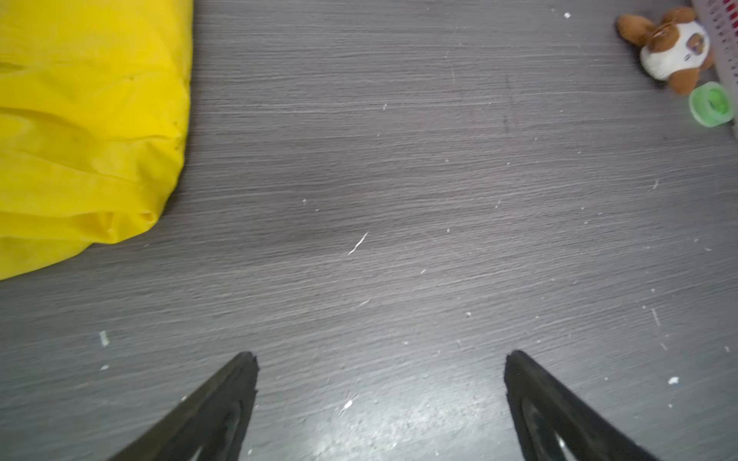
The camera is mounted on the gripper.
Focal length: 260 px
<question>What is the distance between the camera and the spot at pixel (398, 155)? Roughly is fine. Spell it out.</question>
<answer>Twenty-four centimetres</answer>
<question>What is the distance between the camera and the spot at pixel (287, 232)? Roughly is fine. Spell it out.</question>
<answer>Twenty-one centimetres</answer>
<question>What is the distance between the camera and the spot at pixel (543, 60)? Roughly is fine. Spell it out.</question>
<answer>Twenty-nine centimetres</answer>
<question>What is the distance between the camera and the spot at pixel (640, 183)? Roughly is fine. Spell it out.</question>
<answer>Twenty-nine centimetres</answer>
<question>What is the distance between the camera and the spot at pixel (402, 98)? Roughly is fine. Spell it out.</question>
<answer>Twenty-five centimetres</answer>
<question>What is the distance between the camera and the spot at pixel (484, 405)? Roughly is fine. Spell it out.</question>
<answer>Twenty-two centimetres</answer>
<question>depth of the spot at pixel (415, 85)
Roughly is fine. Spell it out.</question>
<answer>Twenty-six centimetres</answer>
